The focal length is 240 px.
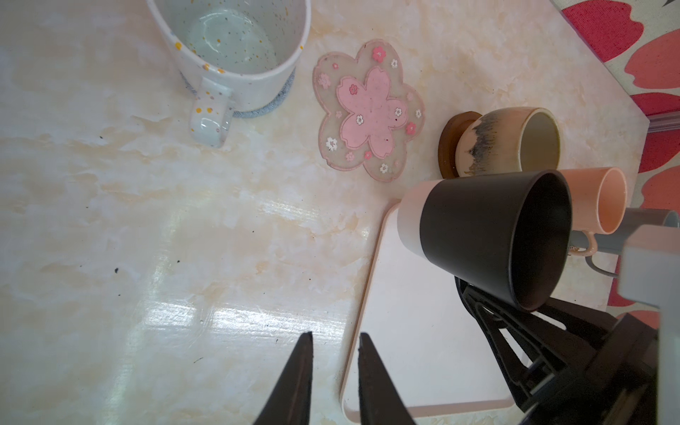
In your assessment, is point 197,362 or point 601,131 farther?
point 601,131

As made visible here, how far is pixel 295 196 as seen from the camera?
0.845 feet

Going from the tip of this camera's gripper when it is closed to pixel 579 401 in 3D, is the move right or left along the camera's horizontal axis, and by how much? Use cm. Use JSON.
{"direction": "right", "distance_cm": 13.7}

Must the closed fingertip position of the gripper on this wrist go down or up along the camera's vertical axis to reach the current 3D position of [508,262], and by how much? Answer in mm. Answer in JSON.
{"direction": "up", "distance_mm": 22}

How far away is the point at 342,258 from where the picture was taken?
0.285m

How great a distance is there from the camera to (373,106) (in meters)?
0.285

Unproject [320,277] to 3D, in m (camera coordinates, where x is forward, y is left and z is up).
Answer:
(0.276, 0.016, -0.075)

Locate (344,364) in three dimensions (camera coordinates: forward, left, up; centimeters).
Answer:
(29.7, -1.2, -18.2)

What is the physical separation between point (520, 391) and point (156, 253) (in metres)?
0.304

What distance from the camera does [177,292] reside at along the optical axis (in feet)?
0.725

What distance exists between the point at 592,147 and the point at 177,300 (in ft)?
2.459

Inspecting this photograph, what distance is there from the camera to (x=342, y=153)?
0.274m

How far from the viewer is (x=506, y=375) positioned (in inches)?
6.95

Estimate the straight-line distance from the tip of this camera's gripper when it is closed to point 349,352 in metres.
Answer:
0.236

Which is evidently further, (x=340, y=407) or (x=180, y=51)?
(x=340, y=407)

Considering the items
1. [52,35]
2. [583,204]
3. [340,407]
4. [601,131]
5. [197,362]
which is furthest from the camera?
[601,131]

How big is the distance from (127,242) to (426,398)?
1.390 ft

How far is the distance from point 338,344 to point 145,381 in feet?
0.629

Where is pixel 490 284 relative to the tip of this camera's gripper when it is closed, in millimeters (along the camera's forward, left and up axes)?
(57, -99, 6)

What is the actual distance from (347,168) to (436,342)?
278 mm

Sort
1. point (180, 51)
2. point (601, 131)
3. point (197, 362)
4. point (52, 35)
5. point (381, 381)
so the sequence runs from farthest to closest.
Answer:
1. point (601, 131)
2. point (197, 362)
3. point (52, 35)
4. point (180, 51)
5. point (381, 381)

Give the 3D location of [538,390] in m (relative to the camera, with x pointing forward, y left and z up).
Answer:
(0.150, -0.128, -0.107)

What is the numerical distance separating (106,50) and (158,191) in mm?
109

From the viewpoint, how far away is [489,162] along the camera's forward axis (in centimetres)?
26.8

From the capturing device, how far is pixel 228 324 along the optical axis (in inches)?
9.48

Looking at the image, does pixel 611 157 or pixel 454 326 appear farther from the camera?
pixel 611 157

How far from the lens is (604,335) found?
0.145 m
